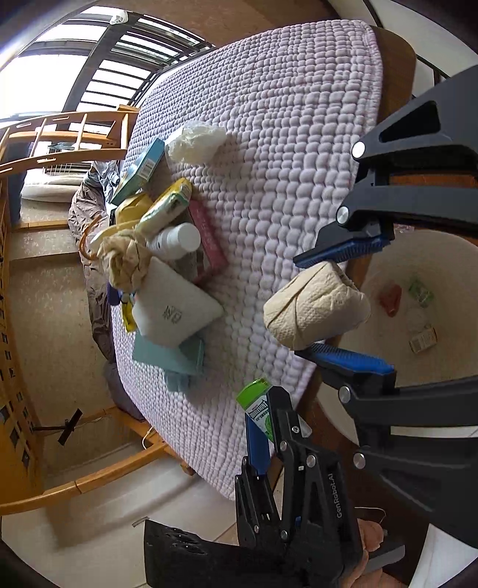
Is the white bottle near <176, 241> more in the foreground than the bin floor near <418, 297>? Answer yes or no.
yes
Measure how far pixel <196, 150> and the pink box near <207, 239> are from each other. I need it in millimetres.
92 millimeters
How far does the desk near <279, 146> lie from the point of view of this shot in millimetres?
164 millimeters
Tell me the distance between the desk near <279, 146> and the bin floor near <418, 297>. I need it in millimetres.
443 millimeters
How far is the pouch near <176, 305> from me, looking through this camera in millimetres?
214 millimeters
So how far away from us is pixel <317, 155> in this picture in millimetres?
148 millimeters
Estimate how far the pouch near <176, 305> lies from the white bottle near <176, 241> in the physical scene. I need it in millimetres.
62 millimeters
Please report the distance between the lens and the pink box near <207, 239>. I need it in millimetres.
213 millimeters
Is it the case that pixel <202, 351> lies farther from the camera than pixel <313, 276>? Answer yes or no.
yes
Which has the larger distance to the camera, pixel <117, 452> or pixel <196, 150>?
pixel <117, 452>
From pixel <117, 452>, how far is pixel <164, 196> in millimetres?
2760 millimeters
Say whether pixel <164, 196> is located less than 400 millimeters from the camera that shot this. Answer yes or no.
yes
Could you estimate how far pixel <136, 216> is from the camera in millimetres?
245 millimeters
